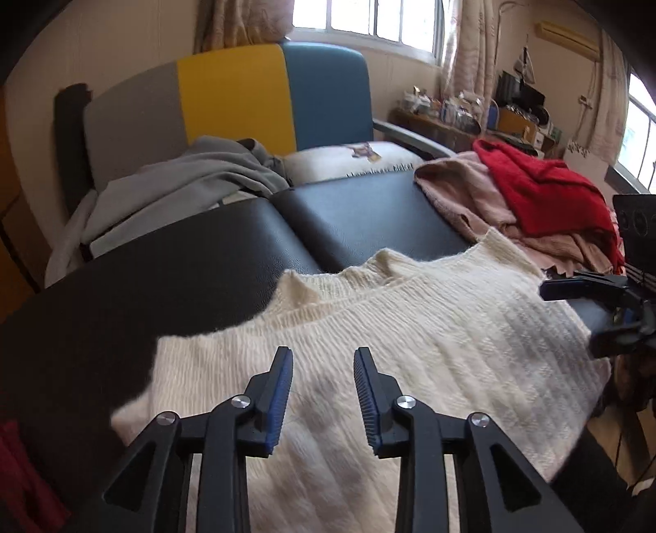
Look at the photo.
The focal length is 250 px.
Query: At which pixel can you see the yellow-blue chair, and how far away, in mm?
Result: (279, 90), 697 mm
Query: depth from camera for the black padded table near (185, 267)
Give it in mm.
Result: ~286 mm
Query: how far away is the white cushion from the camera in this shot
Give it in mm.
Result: ~721 mm
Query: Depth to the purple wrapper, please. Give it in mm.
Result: I don't see the purple wrapper anywhere in the frame.
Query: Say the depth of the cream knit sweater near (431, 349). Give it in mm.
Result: ~176 mm
